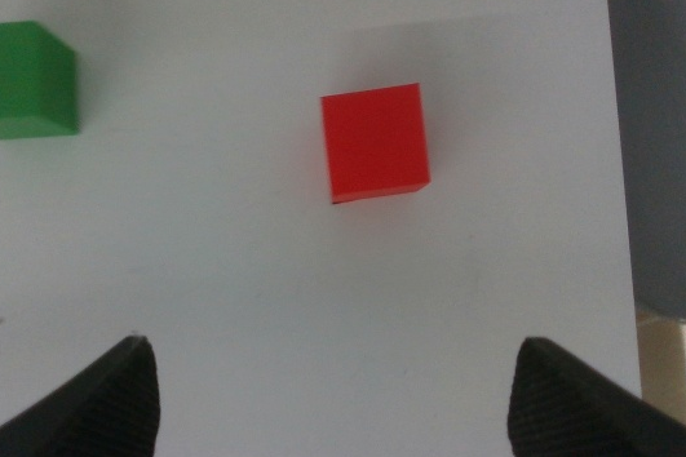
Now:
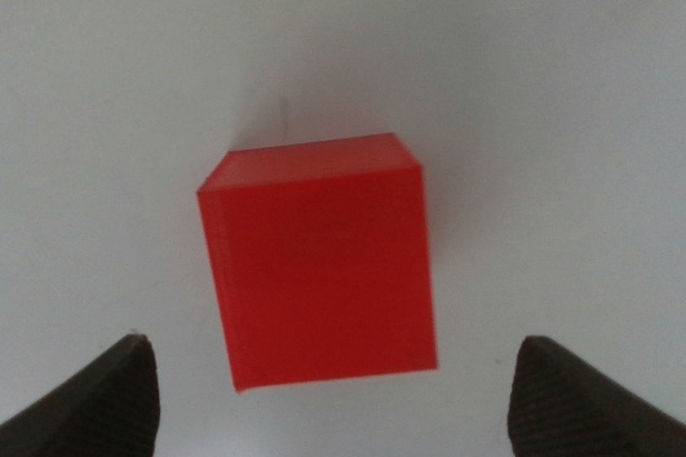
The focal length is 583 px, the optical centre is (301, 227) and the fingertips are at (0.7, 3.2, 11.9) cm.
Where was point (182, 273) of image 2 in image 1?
[297, 183]
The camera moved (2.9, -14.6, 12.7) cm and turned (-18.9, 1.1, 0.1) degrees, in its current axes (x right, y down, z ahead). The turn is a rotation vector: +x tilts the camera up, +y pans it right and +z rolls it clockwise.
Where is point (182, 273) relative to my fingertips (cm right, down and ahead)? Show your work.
Same point in image 1: (297, 183)
Lens distortion: small
Without the rotation = (297, 183) rotated by (18.9, -1.1, -0.1) degrees = (285, -23)
Parallax in y = -23 - 273 = -296 px
Pixels from centre = -23 - 227 = -250 px
Depth = (focal length * move down - pixels from centre * move ahead) / parallax = (583 * (-14.6) - (-250) * 12.7) / (-296) = (-8511.8 - (-3175)) / (-296) = -5336.8 / (-296) = 18.0 cm
Right of the camera = (x - centre x) * depth / focal length = (182 - 301) * 18.0 / 583 = -3.7 cm
Down from the camera = (y - centre y) * depth / focal length = (273 - 227) * 18.0 / 583 = 1.4 cm
Offset = (right, down, depth) - fingertips = (-3.7, 1.4, 18.0) - (0.7, 3.2, 11.9) = (-4.4, -1.8, 6.1) cm
Would closing now pinch that exact spot? no
